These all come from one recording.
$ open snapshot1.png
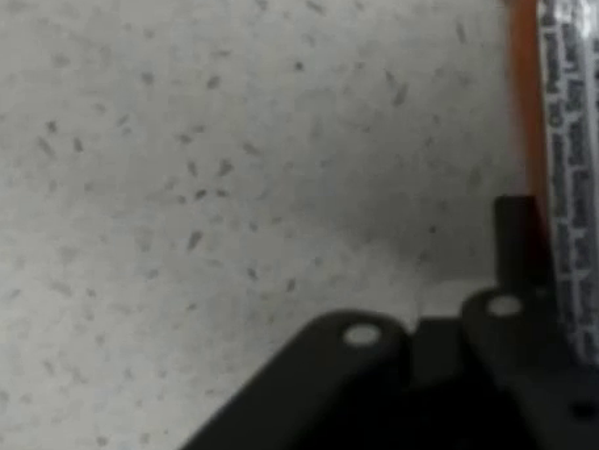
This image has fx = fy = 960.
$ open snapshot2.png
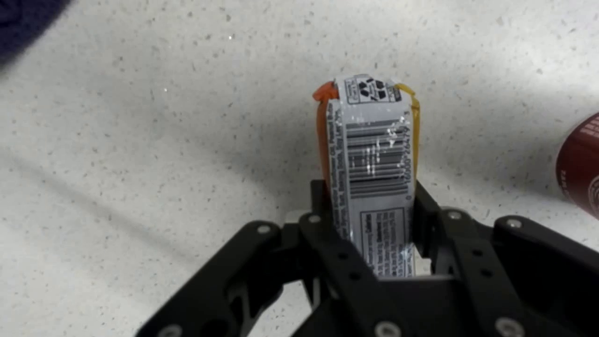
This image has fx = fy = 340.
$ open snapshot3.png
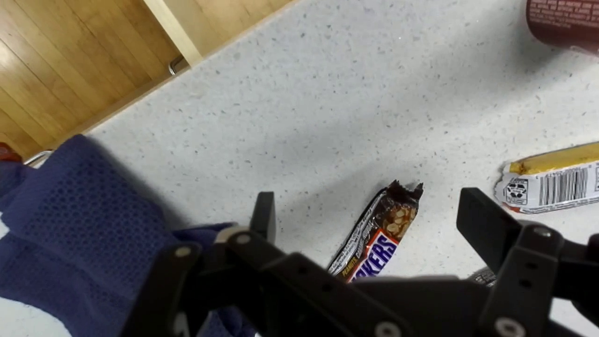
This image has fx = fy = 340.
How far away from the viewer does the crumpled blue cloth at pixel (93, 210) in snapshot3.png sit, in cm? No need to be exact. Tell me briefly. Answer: About 22 cm from the camera.
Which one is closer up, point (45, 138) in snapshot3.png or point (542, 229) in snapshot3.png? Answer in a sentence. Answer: Point (542, 229) in snapshot3.png is the nearer one.
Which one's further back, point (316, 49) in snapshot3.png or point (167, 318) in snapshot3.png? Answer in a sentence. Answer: That's point (316, 49) in snapshot3.png.
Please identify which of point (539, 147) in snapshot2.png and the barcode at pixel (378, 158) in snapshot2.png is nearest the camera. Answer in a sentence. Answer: Pretty sure it's the barcode at pixel (378, 158) in snapshot2.png.
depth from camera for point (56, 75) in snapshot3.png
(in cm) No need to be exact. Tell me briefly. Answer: Around 110 cm.
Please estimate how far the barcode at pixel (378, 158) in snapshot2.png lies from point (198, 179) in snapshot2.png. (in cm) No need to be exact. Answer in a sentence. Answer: My estimate is 11 cm.
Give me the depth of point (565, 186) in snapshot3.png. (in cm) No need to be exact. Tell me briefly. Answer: About 25 cm.
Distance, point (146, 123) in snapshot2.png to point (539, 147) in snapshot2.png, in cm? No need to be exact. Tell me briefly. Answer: Estimated: 22 cm.
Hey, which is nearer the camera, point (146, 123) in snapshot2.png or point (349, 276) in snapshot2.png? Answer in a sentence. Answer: That would be point (349, 276) in snapshot2.png.
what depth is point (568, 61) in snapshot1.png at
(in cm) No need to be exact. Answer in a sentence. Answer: That's 13 cm.
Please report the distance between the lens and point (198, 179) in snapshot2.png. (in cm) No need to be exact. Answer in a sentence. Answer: Point (198, 179) in snapshot2.png sits about 21 cm away.
